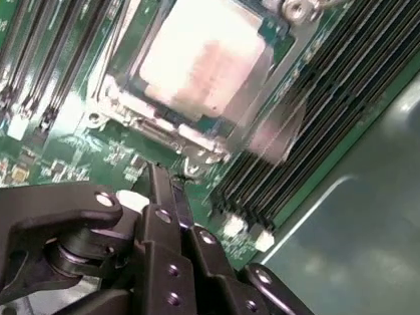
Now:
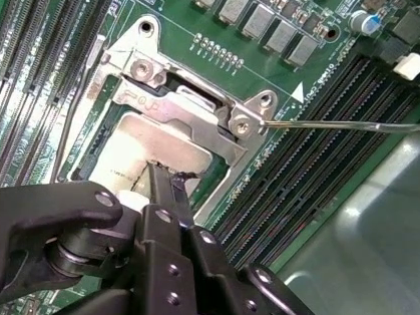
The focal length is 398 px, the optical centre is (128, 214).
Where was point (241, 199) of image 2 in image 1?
[289, 96]
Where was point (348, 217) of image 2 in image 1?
[397, 115]
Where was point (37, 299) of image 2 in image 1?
hidden
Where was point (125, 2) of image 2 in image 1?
out of view
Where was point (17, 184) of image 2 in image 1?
[66, 77]
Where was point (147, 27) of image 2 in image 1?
out of view
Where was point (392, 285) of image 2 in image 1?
out of view
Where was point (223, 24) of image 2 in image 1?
out of view
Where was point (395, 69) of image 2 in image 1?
out of view
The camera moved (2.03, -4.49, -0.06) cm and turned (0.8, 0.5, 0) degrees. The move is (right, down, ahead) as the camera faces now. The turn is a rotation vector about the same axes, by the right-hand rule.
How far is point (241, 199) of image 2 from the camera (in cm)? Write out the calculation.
In image 1: (289, 96)
Lens distortion: small
Corrected for the turn = (289, 96) rotated by (-0.8, -0.5, 0) degrees = (284, 102)
Disparity in y = 102 - 199 = -97 px
Pixels from centre = 102 - 214 = -112 px
Depth = (focal length × move down - pixels from centre × move ahead) / disparity = (398 × (-4.49) - (-112) × (-0.06)) / (-97) = (-1787.02 - 6.72) / (-97) = -1793.74 / (-97) = 18.5 cm
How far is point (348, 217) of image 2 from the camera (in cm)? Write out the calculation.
In image 1: (397, 115)
Lens distortion: small
Corrected for the turn = (397, 115) rotated by (-0.8, -0.5, 0) degrees = (391, 121)
Disparity in y = 121 - 217 = -96 px
Pixels from centre = 121 - 214 = -93 px
Depth = (focal length × move down - pixels from centre × move ahead) / disparity = (398 × (-4.49) - (-93) × (-0.06)) / (-96) = (-1787.02 - 5.58) / (-96) = -1792.6 / (-96) = 18.7 cm
